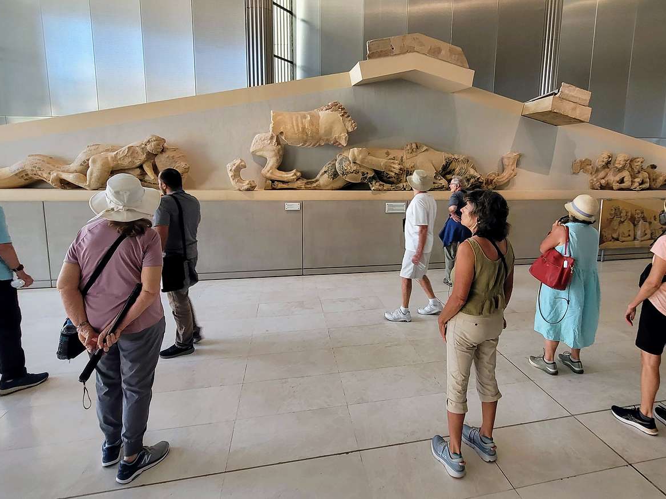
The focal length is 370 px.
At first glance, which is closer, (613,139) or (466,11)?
(613,139)

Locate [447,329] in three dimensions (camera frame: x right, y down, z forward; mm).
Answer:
(617, 429, 2011)

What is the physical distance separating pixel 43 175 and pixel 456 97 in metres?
6.91

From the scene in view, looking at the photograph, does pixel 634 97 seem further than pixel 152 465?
Yes

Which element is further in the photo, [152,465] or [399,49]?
[399,49]

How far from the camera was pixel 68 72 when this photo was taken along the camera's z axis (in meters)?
9.62

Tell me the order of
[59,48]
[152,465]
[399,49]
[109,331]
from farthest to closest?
[59,48] → [399,49] → [152,465] → [109,331]

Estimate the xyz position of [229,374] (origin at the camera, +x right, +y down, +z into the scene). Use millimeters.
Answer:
(-857, 1039, 3115)

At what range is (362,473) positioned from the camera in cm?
204

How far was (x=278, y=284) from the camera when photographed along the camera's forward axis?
5.74 metres

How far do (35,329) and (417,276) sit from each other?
13.7 feet

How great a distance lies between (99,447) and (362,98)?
6096 millimetres

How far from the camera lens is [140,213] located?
177 cm

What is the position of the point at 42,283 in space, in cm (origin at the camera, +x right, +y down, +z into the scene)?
(-433, 50, 560)

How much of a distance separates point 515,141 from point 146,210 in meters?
7.26

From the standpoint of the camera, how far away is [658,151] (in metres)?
7.85

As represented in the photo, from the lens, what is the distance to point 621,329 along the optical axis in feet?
13.3

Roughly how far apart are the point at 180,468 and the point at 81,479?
1.63ft

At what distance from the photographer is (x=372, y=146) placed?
6.70 m

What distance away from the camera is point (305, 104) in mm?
6342

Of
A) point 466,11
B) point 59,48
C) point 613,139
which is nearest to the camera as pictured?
point 613,139

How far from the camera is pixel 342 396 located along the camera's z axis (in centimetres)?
279

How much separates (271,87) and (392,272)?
3719mm
